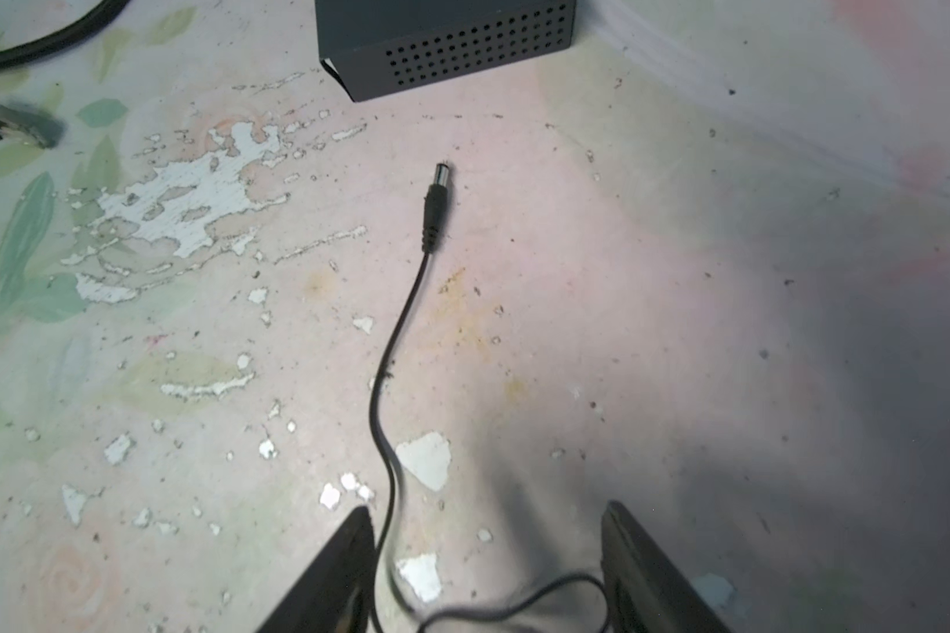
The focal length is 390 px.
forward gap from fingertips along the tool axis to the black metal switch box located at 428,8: 12 centimetres.
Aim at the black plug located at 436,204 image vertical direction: Up.
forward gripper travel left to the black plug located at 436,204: 9 centimetres.
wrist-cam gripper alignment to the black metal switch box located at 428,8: 2 centimetres left and 11 centimetres up.
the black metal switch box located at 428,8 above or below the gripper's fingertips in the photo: Above.
